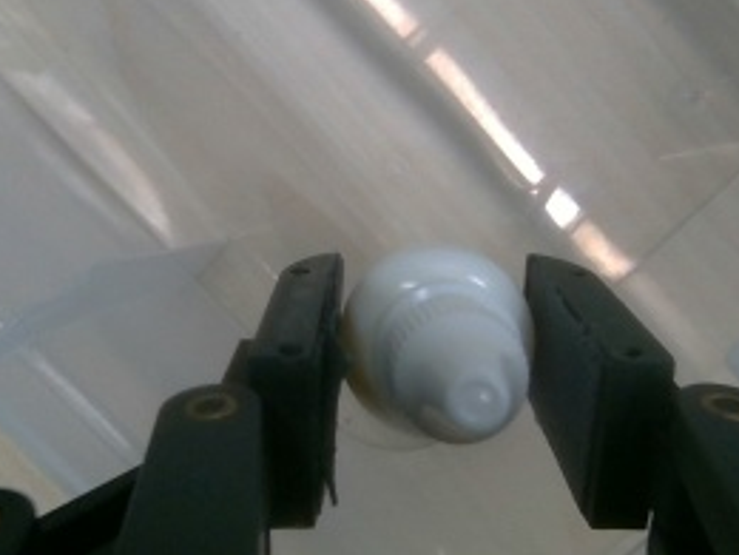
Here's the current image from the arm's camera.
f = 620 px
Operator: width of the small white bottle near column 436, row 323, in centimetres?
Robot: That'd be about 2.6 centimetres.
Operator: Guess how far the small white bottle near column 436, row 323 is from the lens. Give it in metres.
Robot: Around 0.081 metres.
